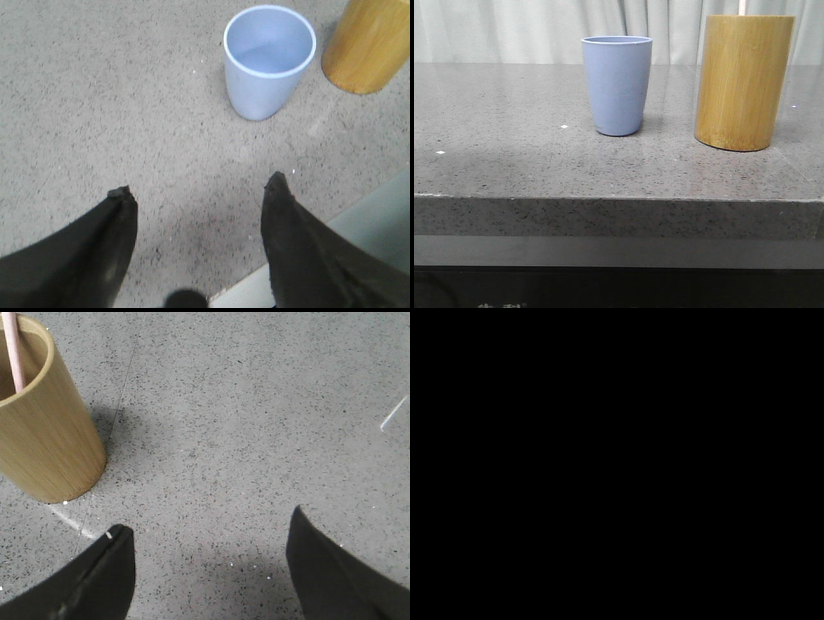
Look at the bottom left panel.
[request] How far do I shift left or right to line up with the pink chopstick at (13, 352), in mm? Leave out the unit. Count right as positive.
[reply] -128
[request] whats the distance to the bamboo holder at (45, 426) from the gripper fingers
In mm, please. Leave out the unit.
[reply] 140
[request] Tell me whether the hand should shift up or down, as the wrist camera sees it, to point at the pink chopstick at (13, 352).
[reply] up
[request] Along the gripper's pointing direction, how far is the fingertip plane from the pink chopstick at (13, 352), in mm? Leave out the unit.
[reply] 121
